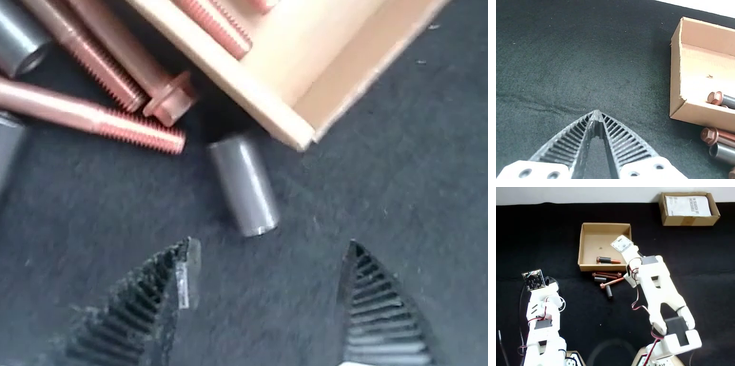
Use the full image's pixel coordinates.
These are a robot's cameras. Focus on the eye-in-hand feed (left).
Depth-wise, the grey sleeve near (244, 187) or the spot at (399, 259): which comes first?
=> The grey sleeve near (244, 187)
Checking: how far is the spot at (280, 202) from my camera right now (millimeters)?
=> 176mm
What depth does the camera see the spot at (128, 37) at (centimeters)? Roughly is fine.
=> 15cm
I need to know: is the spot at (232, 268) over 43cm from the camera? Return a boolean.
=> False
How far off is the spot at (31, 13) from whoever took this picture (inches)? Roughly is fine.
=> 6in
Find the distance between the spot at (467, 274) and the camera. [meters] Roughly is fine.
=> 0.20m
